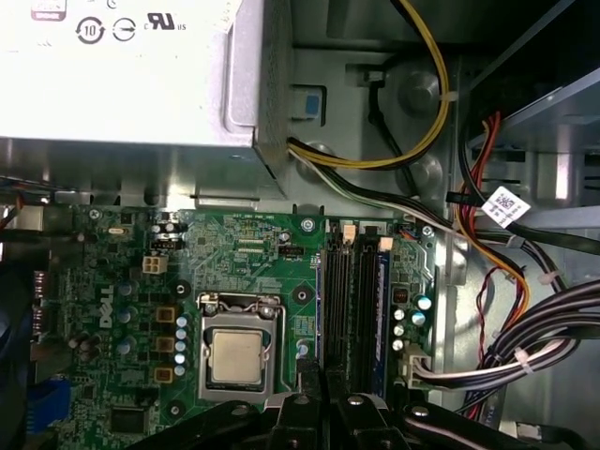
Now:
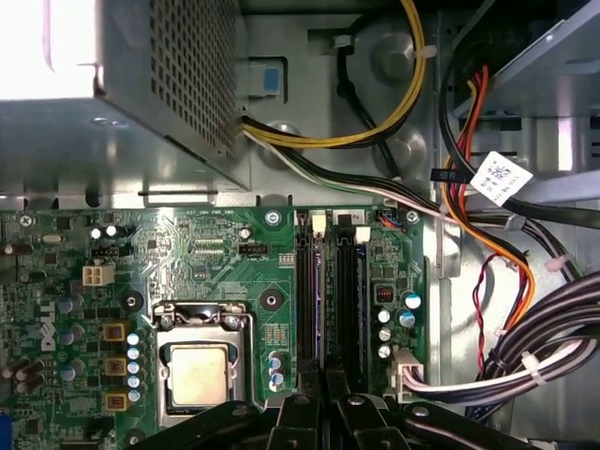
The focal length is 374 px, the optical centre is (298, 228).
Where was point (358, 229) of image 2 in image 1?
[382, 239]
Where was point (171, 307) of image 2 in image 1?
[215, 297]
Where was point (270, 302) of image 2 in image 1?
[301, 297]
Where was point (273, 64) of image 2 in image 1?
[314, 91]
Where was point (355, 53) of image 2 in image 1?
[386, 87]
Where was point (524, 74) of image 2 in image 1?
[529, 121]
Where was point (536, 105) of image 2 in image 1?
[539, 143]
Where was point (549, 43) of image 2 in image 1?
[550, 102]
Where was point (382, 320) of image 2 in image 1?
[397, 317]
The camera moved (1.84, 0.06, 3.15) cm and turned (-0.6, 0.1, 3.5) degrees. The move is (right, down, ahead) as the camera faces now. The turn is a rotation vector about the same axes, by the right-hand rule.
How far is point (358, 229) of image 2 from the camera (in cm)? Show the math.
Match in image 1: (382, 239)
Lens distortion: small
With the camera's turn undone = (382, 239) rotated by (0.6, -0.1, -3.5) degrees = (382, 230)
Shift in x = 382 - 358 = 24 px
Pixels from centre = 382 - 298 = 84 px
Depth = (focal length * move right - pixels from centre * move ahead) / shift = (374 * 1.84 - 84 * 3.15) / 24 = (688.16 - 264.6) / 24 = 423.56 / 24 = 17.6 cm
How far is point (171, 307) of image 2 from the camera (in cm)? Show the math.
Match in image 1: (215, 297)
Lens distortion: small
With the camera's turn undone = (215, 297) rotated by (0.6, -0.1, -3.5) degrees = (219, 298)
Shift in x = 219 - 171 = 48 px
Pixels from centre = 219 - 298 = -79 px
Depth = (focal length * move right - pixels from centre * move ahead) / shift = (374 * 1.84 - (-79) * 3.15) / 48 = (688.16 - (-248.85)) / 48 = 937.01 / 48 = 19.5 cm
